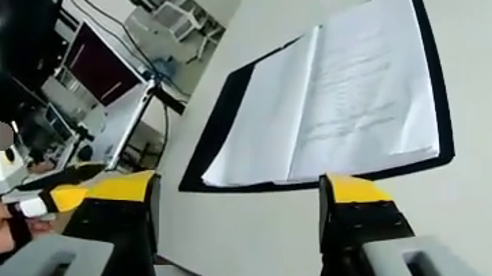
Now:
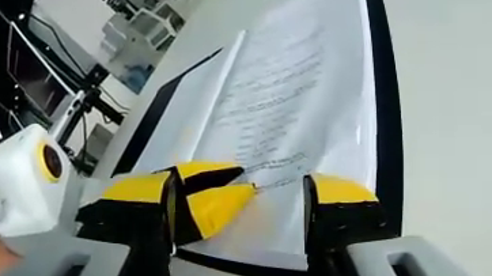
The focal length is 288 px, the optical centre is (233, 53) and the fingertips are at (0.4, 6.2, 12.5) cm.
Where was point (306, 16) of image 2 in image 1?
[371, 17]
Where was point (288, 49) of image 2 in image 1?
[362, 41]
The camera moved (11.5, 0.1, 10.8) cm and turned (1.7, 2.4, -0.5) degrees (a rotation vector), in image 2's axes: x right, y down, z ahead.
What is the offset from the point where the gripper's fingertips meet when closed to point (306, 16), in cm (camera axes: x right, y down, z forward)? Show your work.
Same point in image 1: (371, 17)
Lens distortion: too large to triangulate
Estimated depth: about 30.7 cm
Right of the camera: about 8.0 cm
Down from the camera: about -4.0 cm
Offset = (right, down, depth) - fingertips = (8.0, -4.0, 30.7) - (0.4, 6.2, 12.5) = (7.6, -10.2, 18.2) cm
Between the fingers? no
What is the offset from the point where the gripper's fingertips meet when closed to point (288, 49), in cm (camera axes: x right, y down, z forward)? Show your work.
Same point in image 1: (362, 41)
Lens distortion: too large to triangulate
Estimated depth: about 28.6 cm
Right of the camera = (x - centre x) * depth / focal length = (288 - 233) * 28.6 / 288 = 5.5 cm
Down from the camera = (y - centre y) * depth / focal length = (49 - 53) * 28.6 / 288 = -0.4 cm
Offset = (right, down, depth) - fingertips = (5.5, -0.4, 28.6) - (0.4, 6.2, 12.5) = (5.1, -6.6, 16.1) cm
Between the fingers? no
